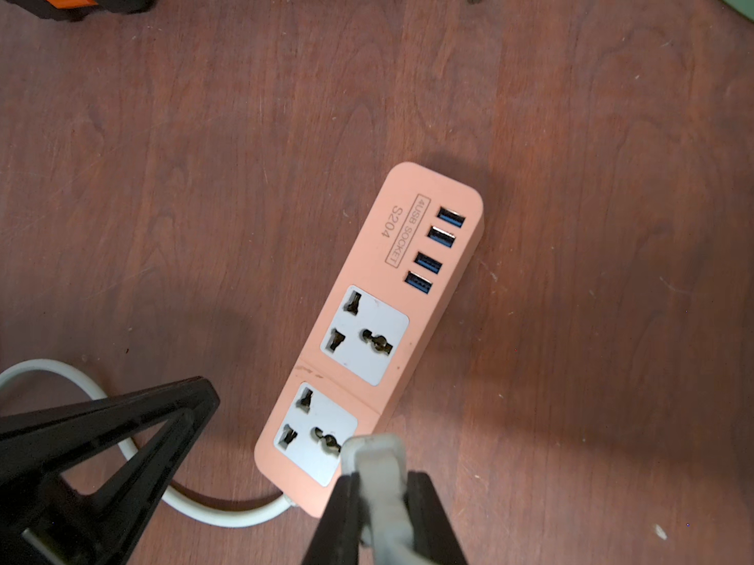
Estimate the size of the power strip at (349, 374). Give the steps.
Actual size ~ 15.6 cm
Endpoints: (289, 497), (448, 177)
Size in pixels = sqrt((448 - 289)**2 + (497 - 177)**2) = 357 px
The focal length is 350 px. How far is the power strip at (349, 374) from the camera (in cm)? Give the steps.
Depth = focal length * actual size / size in pixels = 350 * 15.6 / 357 = 15.3 cm
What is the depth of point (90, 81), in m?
0.282
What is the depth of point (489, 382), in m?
0.175
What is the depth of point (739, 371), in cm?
14.9
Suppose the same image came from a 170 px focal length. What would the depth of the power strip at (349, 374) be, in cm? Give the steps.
Depth = focal length * actual size / size in pixels = 170 * 15.6 / 357 = 7.4 cm
